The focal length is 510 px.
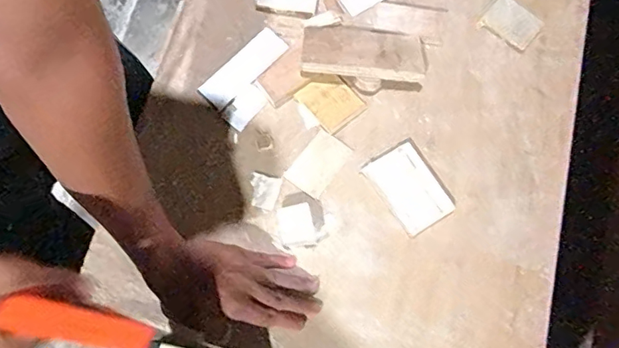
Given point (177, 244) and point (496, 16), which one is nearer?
point (177, 244)

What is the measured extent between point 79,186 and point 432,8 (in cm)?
49.7

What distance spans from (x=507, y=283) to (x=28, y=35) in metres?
0.518

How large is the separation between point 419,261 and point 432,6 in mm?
340

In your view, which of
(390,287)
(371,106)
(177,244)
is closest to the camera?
(177,244)

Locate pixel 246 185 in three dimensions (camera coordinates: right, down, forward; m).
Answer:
(-0.076, 0.014, 0.606)

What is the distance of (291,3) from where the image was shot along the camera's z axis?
0.672 meters

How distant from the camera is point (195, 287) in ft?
1.667

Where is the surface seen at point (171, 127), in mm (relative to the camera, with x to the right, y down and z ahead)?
(-171, -58, 625)

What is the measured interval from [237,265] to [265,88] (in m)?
0.229

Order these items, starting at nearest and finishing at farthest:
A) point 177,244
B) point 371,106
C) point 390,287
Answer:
point 177,244 < point 390,287 < point 371,106

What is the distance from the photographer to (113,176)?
15.53 inches

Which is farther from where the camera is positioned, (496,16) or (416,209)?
(496,16)

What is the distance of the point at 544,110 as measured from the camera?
0.630 meters

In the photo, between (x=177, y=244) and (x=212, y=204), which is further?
(x=212, y=204)

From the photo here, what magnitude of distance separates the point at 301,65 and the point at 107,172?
0.955 ft

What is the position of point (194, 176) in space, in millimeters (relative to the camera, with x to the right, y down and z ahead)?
(-139, 3, 612)

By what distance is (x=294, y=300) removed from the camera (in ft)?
1.807

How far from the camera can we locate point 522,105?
0.633m

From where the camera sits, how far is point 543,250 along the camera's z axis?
1.911ft

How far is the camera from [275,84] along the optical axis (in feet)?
2.070

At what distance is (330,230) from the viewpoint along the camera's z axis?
0.591 meters

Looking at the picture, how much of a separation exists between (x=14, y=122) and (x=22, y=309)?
12.5 cm
